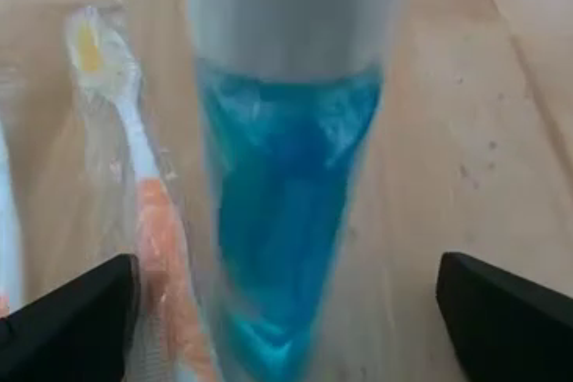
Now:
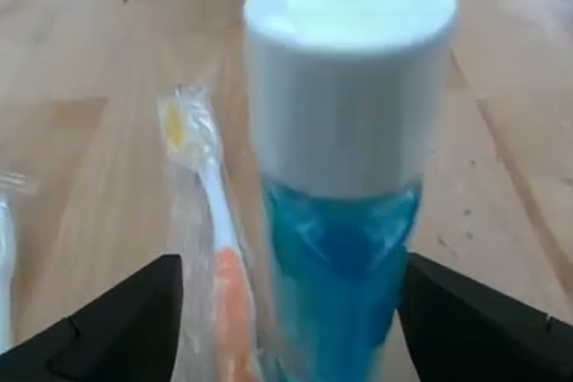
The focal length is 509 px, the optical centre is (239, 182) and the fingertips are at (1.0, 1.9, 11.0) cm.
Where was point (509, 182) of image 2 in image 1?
[538, 119]
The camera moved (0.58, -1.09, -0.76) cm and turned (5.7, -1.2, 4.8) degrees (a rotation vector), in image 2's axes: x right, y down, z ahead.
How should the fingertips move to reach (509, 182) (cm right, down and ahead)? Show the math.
In image 1: (538, 119)
Lens distortion: small
Without the rotation = (538, 119) rotated by (-5.7, 1.2, -4.8) degrees = (545, 144)
Shift in y = 144 - 182 = -38 px
Pixels from centre = 144 - 182 = -38 px
Depth = (focal length * move down - pixels from centre * move ahead) / shift = (509 * (-1.09) - (-38) * (-0.76)) / (-38) = (-554.81 - 28.88) / (-38) = -583.69 / (-38) = 15.4 cm
Right of the camera = (x - centre x) * depth / focal length = (509 - 239) * 15.4 / 509 = 8.2 cm
Down from the camera = (y - centre y) * depth / focal length = (182 - 182) * 15.4 / 509 = 0.0 cm
Offset = (right, down, depth) - fingertips = (8.2, 0.0, 15.4) - (1.0, 1.9, 11.0) = (7.2, -1.9, 4.4) cm
Between the fingers? no
